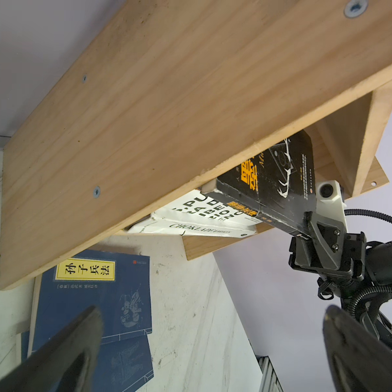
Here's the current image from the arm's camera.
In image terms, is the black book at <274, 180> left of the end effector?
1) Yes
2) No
2)
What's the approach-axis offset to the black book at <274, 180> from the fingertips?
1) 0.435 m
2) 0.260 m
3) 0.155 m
3)
